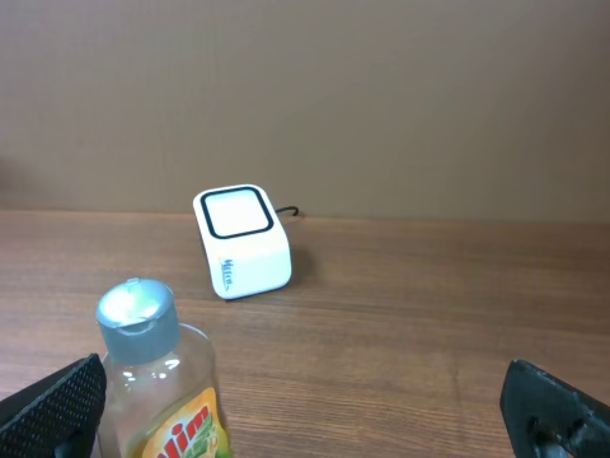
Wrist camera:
Operator: Work out how far left or right the bottle is from the claw.
Robot: 62 mm to the left
Operator: How far forward until the jaws are level with the bottle?
Robot: 57 mm
